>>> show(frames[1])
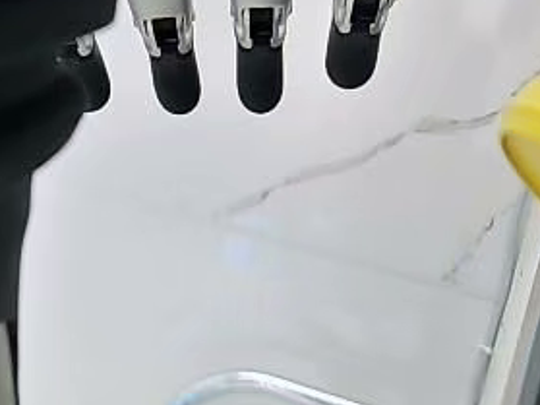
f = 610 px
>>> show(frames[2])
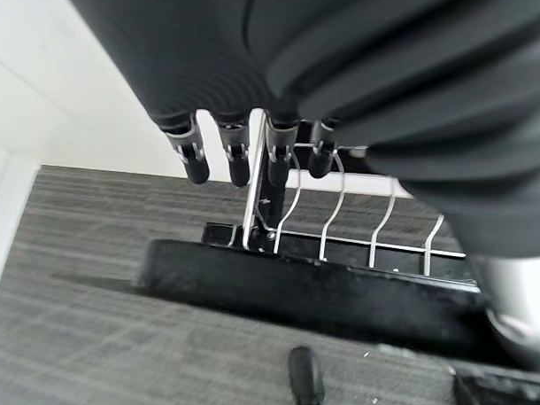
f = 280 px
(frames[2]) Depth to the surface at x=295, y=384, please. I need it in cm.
54.5 centimetres
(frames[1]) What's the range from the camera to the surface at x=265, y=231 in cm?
66.7 centimetres
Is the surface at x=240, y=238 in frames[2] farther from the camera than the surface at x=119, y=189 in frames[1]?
nope
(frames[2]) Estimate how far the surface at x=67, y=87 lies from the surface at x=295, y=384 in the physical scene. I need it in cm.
66.8 centimetres
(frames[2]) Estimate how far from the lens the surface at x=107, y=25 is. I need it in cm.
4.8 centimetres
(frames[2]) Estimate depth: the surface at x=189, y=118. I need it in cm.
9.9 centimetres
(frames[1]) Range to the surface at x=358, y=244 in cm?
64.9 centimetres
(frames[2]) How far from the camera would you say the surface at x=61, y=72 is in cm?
39.1 centimetres
